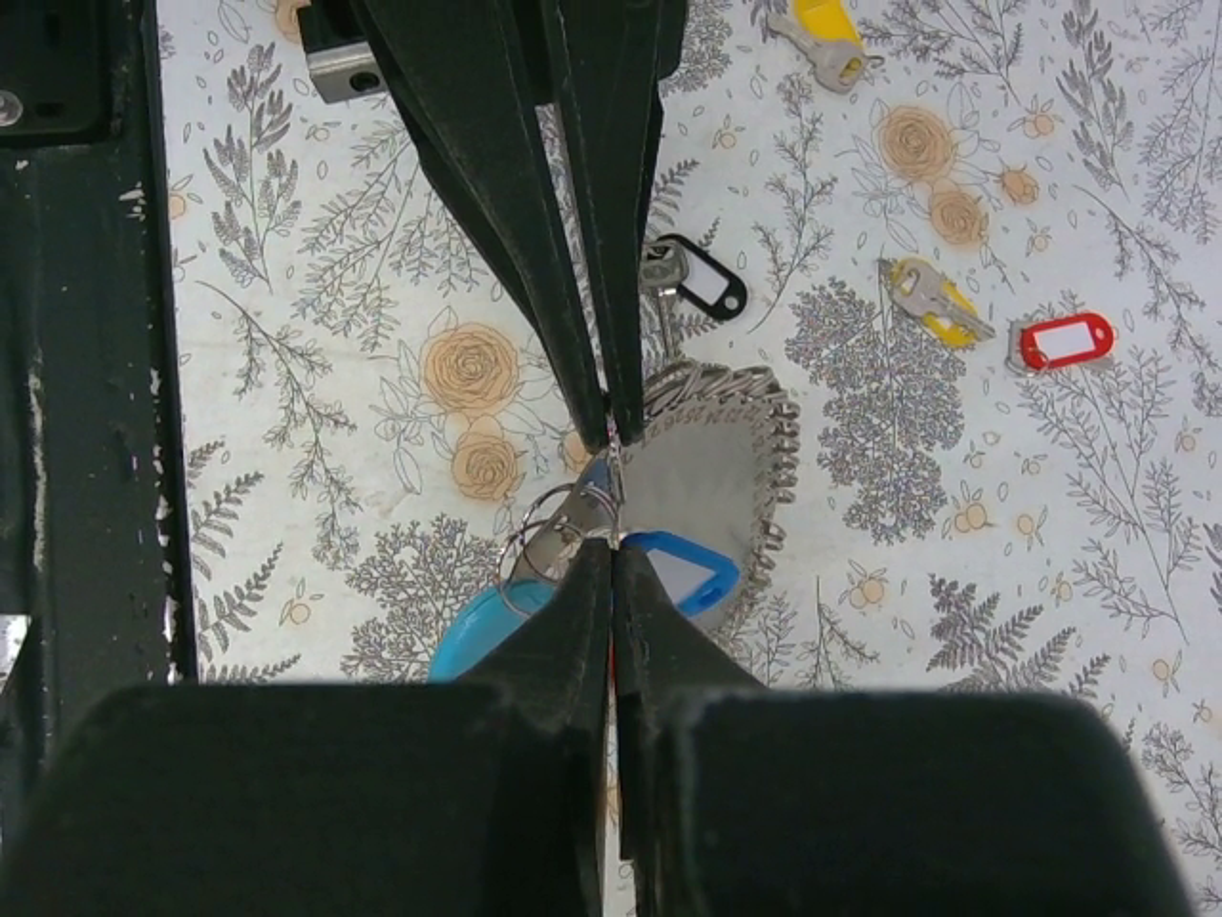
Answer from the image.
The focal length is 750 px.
If this photo were flipped left to right, would the red-tagged key at (1075, 339) appear to the right or left of the blue tag at (697, 577)?
a) right b) left
=> b
For the red-tagged key at (1075, 339) to have a smaller x coordinate than the blue tag at (697, 577), which way must the x-axis increase across the image: right or left?
a) left b) right
=> a
In a depth image where larger numbers mean farther from the camera, which would have the larger value, the blue tag at (697, 577) or the red-tagged key at (1075, 339)?
a) the blue tag b) the red-tagged key
=> b
Judging sizes from this photo as if everything were the same distance away, would you underestimate or overestimate the size of the blue tag at (697, 577) relative to the red-tagged key at (1075, 339)?
a) underestimate b) overestimate
=> b
